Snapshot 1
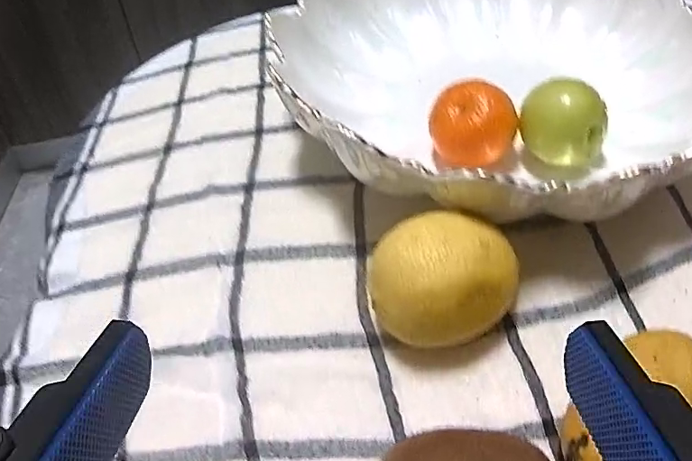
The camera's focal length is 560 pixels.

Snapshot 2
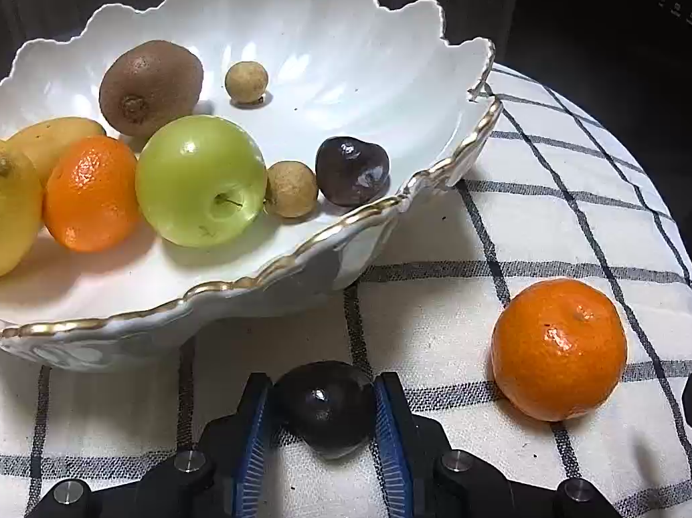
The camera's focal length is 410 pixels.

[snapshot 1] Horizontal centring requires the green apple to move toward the left.
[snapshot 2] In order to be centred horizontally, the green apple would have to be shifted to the right.
